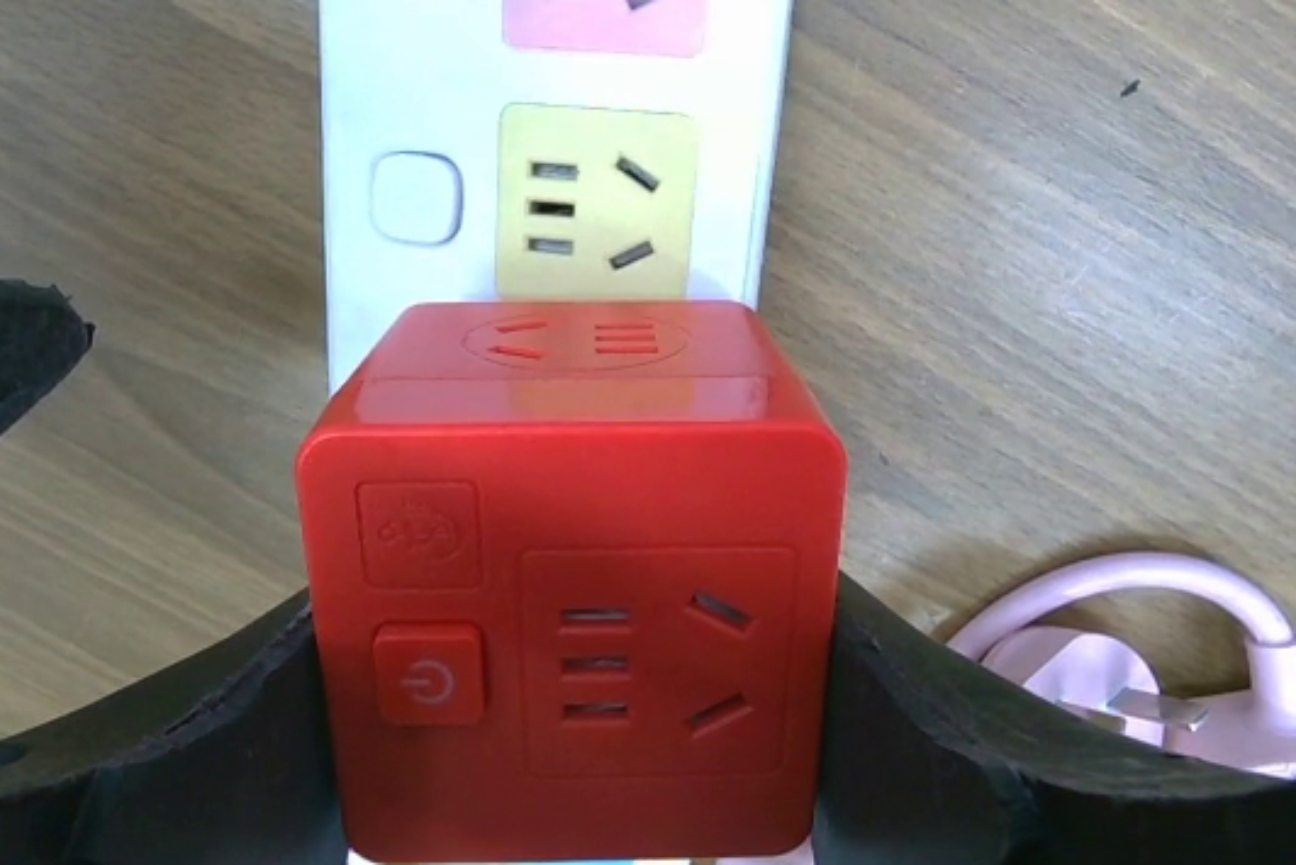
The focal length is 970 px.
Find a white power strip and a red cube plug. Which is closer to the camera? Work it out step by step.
White power strip: pixel (507, 157), depth: about 16.3 cm
Red cube plug: pixel (573, 505), depth: about 10.3 cm
Comparison: 10.3 < 16.3
Closer to the camera: red cube plug
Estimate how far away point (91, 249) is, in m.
0.21
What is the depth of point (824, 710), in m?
0.12
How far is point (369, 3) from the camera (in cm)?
15.8
